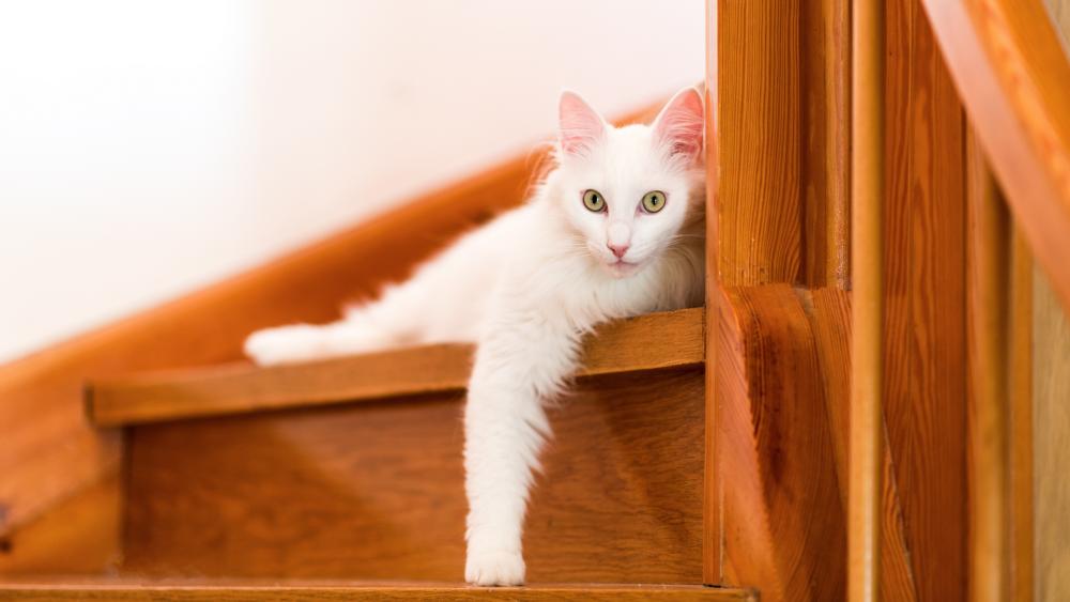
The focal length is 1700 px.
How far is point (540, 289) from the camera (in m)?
1.197
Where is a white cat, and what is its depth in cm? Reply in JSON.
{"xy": [540, 297], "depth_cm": 119.3}
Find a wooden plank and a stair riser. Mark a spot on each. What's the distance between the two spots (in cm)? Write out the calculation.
Wooden plank: pixel (378, 372), depth: about 134.0 cm
Stair riser: pixel (419, 489), depth: about 132.5 cm
Gap across the image: about 9.7 cm
Depth gap = 134.0 - 132.5 = 1.5 cm
Distance = sqrt(gap across the image^2 + depth gap^2) = sqrt(9.7^2 + 1.5^2) = 9.8 cm
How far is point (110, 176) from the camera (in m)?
1.596
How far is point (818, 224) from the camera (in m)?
1.078
